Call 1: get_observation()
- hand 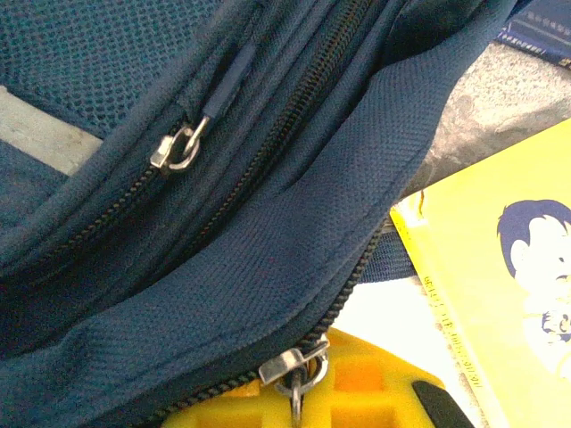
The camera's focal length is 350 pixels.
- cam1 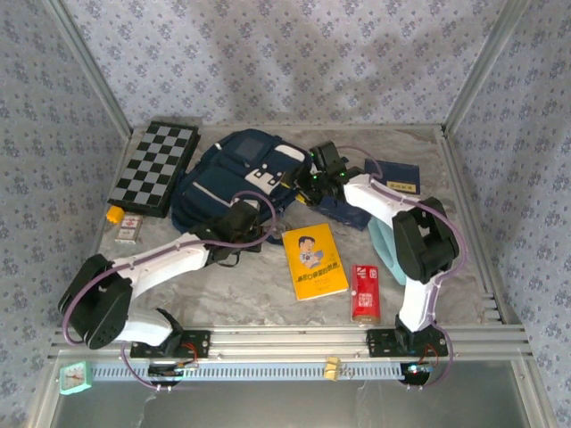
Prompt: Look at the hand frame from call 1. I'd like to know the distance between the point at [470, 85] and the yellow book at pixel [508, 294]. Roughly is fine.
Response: 12 centimetres

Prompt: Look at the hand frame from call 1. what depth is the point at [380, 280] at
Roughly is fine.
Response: 17 centimetres

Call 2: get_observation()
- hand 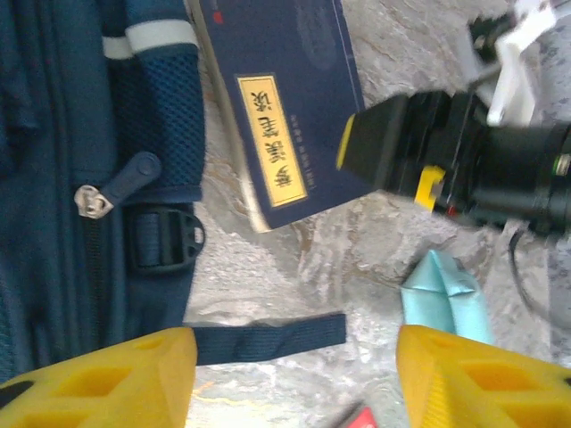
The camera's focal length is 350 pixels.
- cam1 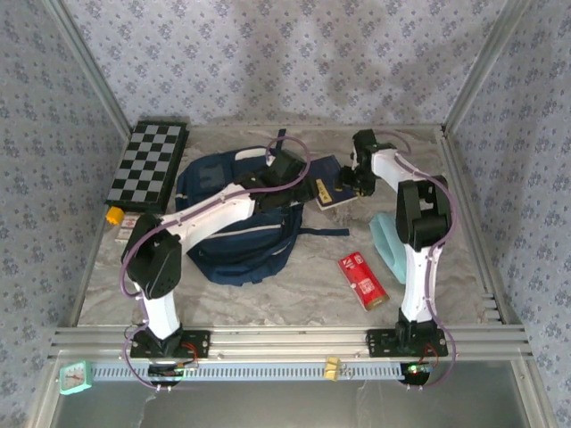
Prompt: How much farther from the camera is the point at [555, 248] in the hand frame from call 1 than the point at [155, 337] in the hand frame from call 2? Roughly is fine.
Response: 11 centimetres

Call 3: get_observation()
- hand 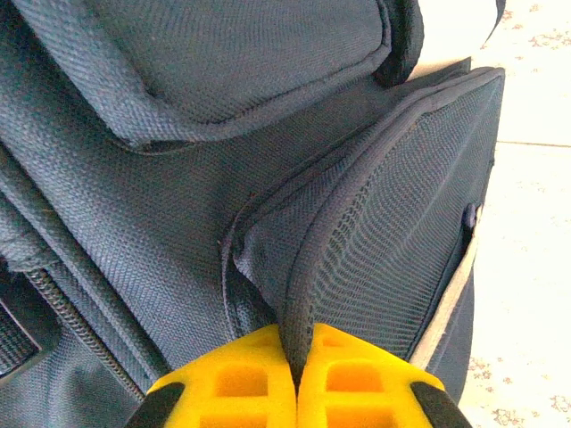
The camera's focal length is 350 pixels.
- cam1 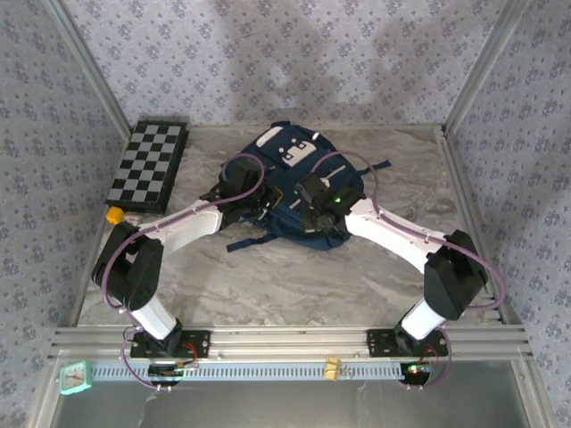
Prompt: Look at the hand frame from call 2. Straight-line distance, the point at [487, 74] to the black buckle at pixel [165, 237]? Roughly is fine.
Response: 21 centimetres

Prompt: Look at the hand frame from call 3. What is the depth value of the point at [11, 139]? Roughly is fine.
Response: 7 centimetres

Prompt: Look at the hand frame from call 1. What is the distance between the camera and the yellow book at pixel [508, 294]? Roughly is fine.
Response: 19 centimetres

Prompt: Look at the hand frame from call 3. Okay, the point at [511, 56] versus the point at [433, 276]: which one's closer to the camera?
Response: the point at [433, 276]

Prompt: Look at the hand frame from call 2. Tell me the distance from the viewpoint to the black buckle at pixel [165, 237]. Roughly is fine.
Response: 17 centimetres

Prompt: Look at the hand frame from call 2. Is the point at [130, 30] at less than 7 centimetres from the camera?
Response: nope

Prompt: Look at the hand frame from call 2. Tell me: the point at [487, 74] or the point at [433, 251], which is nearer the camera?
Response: the point at [487, 74]

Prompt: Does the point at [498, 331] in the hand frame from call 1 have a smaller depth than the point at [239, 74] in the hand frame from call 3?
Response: nope

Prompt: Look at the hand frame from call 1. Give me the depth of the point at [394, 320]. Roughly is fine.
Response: 17 centimetres

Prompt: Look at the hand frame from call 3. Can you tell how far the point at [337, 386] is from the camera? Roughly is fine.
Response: 7 centimetres

